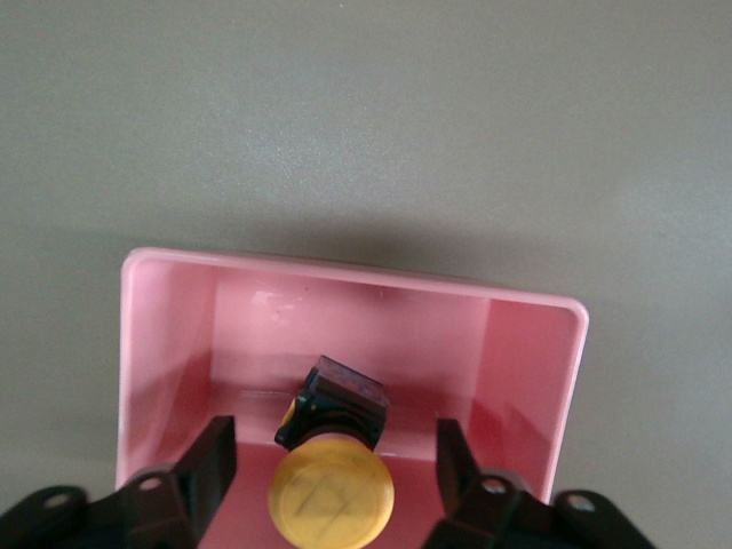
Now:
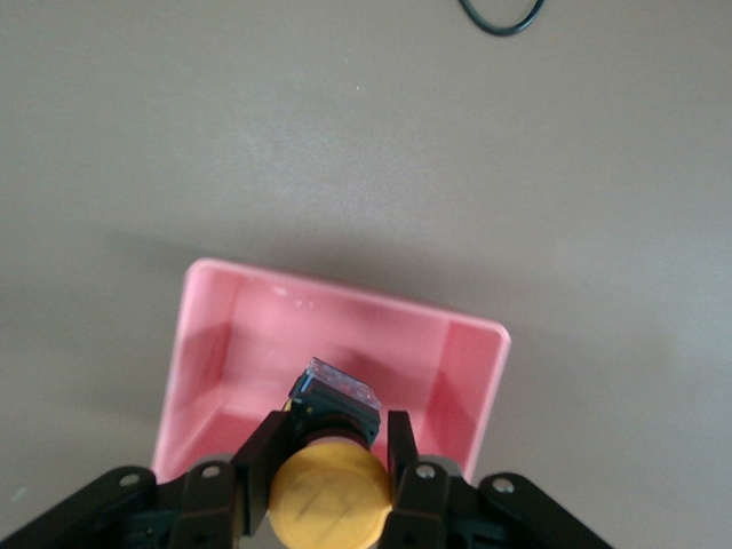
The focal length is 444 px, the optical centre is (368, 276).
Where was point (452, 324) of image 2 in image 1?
[495, 304]
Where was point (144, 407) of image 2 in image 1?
[117, 445]
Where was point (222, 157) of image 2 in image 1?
[175, 117]
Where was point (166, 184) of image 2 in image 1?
[107, 161]
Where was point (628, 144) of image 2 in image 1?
[708, 43]
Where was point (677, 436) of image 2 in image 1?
out of view
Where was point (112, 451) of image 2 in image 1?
hidden
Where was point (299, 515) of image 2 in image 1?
moved
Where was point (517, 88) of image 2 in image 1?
out of view
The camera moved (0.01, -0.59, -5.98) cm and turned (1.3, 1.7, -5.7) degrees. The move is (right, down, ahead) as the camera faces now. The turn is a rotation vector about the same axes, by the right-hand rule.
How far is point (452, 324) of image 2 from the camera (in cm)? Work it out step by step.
In image 1: (495, 304)
Lens distortion: small
With the camera's turn undone = (495, 304) rotated by (-1.3, -1.7, 5.7) degrees = (477, 326)
Parallax in x = 477 − 452 = 25 px
Pixels from centre = 477 − 368 = 109 px
Depth = (focal length × move right − pixels from centre × move ahead) / parallax = (444 × 0.01 − 109 × (-5.98)) / 25 = (4.44 − (-651.82)) / 25 = 656.26 / 25 = 26.3 cm
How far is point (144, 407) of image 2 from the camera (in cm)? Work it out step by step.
In image 1: (117, 445)
Lens distortion: small
With the camera's turn undone = (117, 445) rotated by (-1.3, -1.7, 5.7) degrees = (81, 433)
Parallax in x = 81 − 144 = -63 px
Pixels from centre = 81 − 368 = -287 px
Depth = (focal length × move right − pixels from centre × move ahead) / parallax = (444 × 0.01 − (-287) × (-5.98)) / (-63) = (4.44 − 1716.26) / (-63) = -1711.82 / (-63) = 27.2 cm
